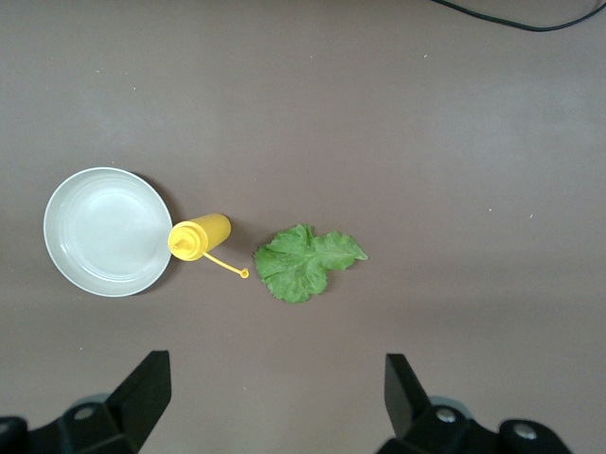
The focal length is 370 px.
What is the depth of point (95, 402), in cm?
11.1
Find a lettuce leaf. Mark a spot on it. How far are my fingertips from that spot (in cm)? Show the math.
Where the fingertips would meet: pixel (281, 361), depth ≈ 16.4 cm
Lettuce leaf: pixel (305, 261), depth ≈ 55.9 cm
Ahead = object depth - fingertip depth = 55.9 - 16.4 = 39.5 cm
Right of the fingertips ≈ 1.1 cm
Down from the fingertips ≈ -0.9 cm
Distance = √(ahead² + right² + down²) = √(39.5² + 1.1² + (-0.9)²) = 39.5 cm
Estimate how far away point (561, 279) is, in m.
0.566
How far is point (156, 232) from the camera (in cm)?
56.6
